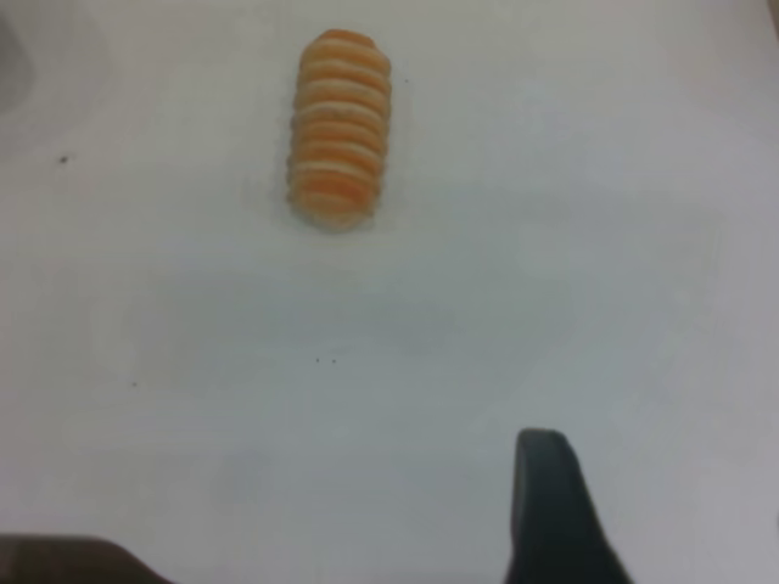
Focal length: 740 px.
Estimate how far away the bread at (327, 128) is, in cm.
48.3
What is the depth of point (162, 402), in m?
0.433
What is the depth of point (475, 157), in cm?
51.1
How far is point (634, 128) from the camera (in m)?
0.523
